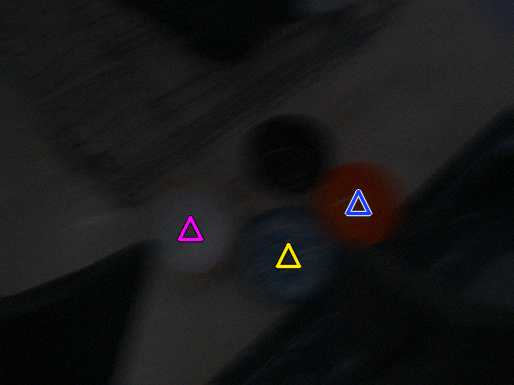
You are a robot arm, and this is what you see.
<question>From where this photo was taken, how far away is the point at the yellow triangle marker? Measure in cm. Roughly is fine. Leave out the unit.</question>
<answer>43</answer>
